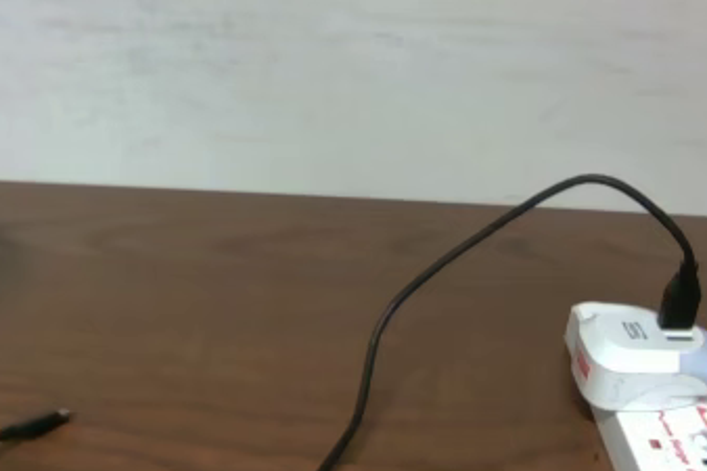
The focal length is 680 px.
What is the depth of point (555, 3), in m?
0.531
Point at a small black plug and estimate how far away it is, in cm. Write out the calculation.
Position in the image: (678, 306)
Opposite edges: (673, 329), (690, 262)
Apparent span = √((690 - 673)² + (329 - 262)²) = 69 px
Actual span ≈ 3.4 cm
Distance from the camera = focal length × actual span / apparent span = 680 × 3.4 / 69 = 33.5 cm
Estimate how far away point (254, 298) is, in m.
0.468
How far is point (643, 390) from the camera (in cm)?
32.6
